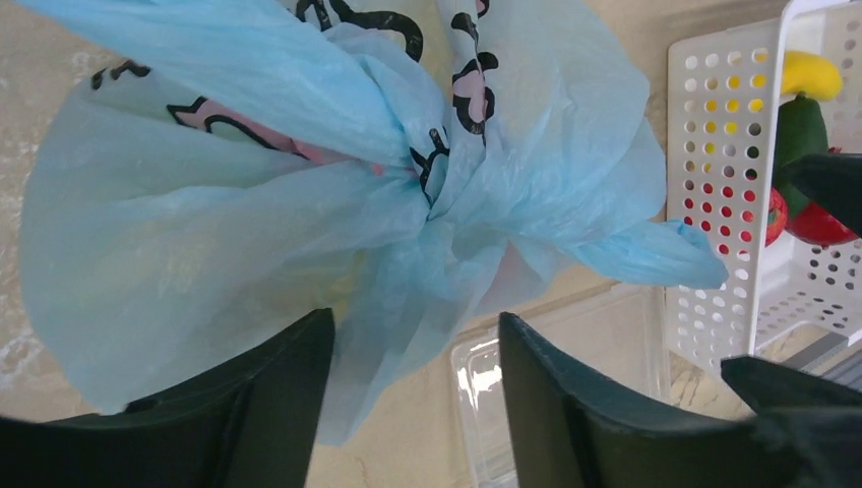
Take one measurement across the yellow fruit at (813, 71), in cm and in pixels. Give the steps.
Physical span ≈ 3.1 cm
Edge pixels: (810, 96), (816, 54)
Apparent span = √((816 - 810)² + (96 - 54)²) = 42 px
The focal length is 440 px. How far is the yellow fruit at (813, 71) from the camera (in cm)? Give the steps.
Distance = focal length × physical span / apparent span = 440 × 3.1 / 42 = 32.5 cm
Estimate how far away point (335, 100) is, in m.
0.11
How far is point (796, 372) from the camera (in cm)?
12.2
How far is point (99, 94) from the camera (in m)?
0.15
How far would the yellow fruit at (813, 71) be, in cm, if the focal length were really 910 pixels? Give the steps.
Distance = focal length × physical span / apparent span = 910 × 3.1 / 42 = 67.2 cm
